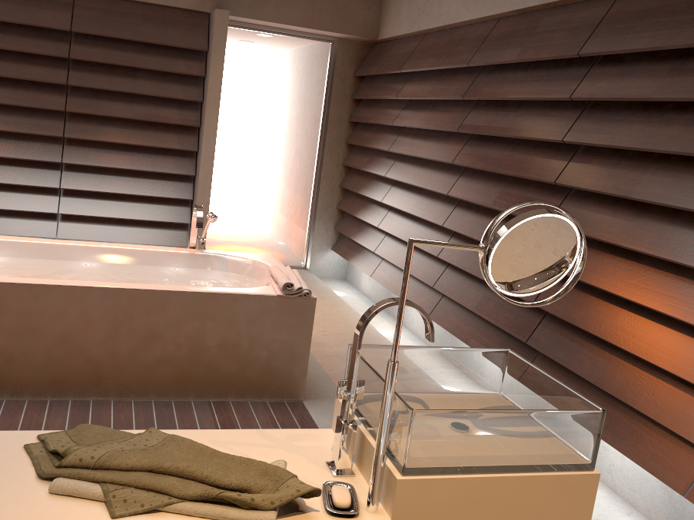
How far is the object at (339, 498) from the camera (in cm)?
124.2
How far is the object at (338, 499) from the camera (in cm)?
124.2
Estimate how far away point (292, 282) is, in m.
3.197
